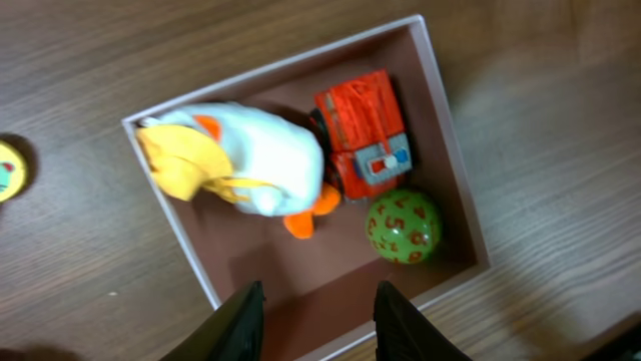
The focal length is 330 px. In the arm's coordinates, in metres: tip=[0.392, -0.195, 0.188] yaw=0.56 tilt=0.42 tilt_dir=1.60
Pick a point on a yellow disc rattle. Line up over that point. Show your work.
Yellow disc rattle: pixel (12, 160)
Spot straight below the gripper: (278, 211)
Error right in the picture ≈ -0.184 m
Error up in the picture ≈ 0.032 m
Picture right, in the arm's axes = (cos(yaw), sin(yaw)) = (cos(0.56), sin(0.56)) = (0.847, 0.531)
Picture up, in the arm's axes = (-sin(yaw), cos(yaw)) = (-0.531, 0.847)
Move = error right · picture right + error up · picture up = -0.184 · (0.847, 0.531) + 0.032 · (-0.531, 0.847) = (-0.173, -0.071) m
New position = tip + move = (0.392, -0.195) + (-0.173, -0.071) = (0.219, -0.266) m
Distance to move = √((-0.173)² + (-0.071)²) = 0.187 m
Lined up already (within 0.02 m)? 0.187 ≥ 0.02, so no
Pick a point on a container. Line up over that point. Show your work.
Container: pixel (322, 272)
Spot straight below the gripper: (278, 211)
Error right in the picture ≈ 0.046 m
Error up in the picture ≈ -0.071 m
Picture right, in the arm's axes = (cos(yaw), sin(yaw)) = (cos(0.56), sin(0.56)) = (0.847, 0.531)
Picture up, in the arm's axes = (-sin(yaw), cos(yaw)) = (-0.531, 0.847)
Move = error right · picture right + error up · picture up = 0.046 · (0.847, 0.531) + (-0.071) · (-0.531, 0.847) = (0.077, -0.036) m
New position = tip + move = (0.392, -0.195) + (0.077, -0.036) = (0.469, -0.231) m
Distance to move = √(0.077² + (-0.036)²) = 0.085 m
Lined up already (within 0.02 m)? 0.085 ≥ 0.02, so no
